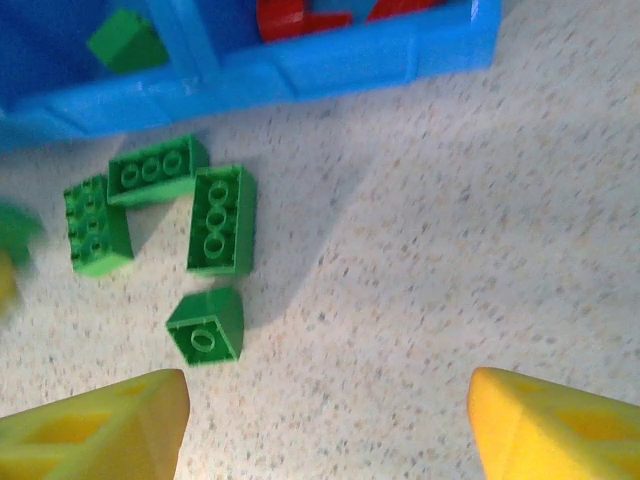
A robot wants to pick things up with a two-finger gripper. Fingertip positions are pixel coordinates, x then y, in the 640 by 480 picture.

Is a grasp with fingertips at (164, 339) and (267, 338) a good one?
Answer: Yes

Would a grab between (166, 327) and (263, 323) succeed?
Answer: Yes

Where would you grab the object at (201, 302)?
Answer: [[159, 341], [271, 313]]

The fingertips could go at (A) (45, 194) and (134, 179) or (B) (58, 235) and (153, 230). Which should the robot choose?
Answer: B

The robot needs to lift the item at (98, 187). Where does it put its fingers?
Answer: [[63, 234], [149, 232]]

